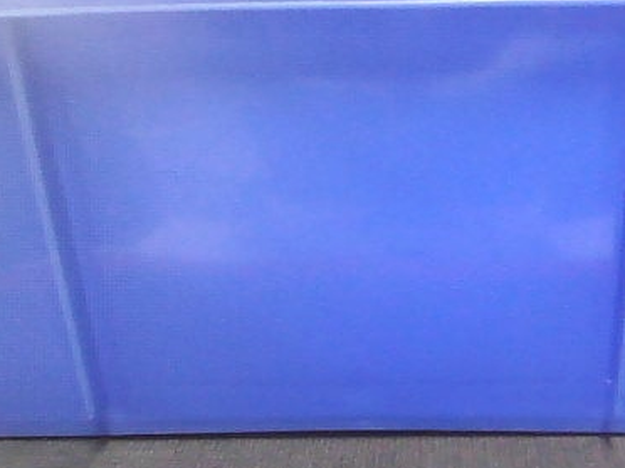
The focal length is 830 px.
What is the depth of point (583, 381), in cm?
30.3
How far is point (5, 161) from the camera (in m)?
0.276
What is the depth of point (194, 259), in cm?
28.3
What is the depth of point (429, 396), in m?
0.308
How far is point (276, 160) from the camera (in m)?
0.268
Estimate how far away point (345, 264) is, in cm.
28.3
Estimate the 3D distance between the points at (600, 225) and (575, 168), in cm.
2.2
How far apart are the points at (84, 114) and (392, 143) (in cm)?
10.0
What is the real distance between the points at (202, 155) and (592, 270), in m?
0.136
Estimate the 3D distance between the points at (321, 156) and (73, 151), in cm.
8.3
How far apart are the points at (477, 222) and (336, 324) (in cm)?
6.3
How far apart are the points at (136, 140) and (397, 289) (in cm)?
9.9
